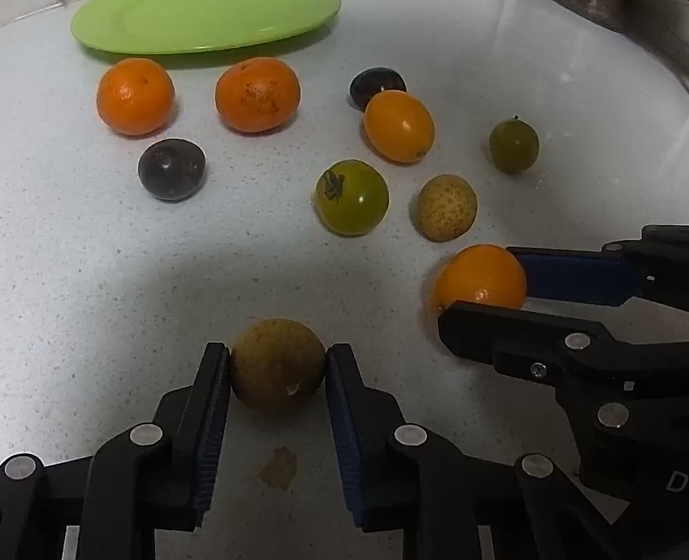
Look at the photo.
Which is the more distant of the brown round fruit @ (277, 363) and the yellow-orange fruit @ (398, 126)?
the yellow-orange fruit
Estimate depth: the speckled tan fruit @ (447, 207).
16.1 cm
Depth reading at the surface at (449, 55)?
28.8 cm
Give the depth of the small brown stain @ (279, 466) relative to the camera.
11.5 cm
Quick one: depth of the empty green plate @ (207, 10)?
27.7 cm
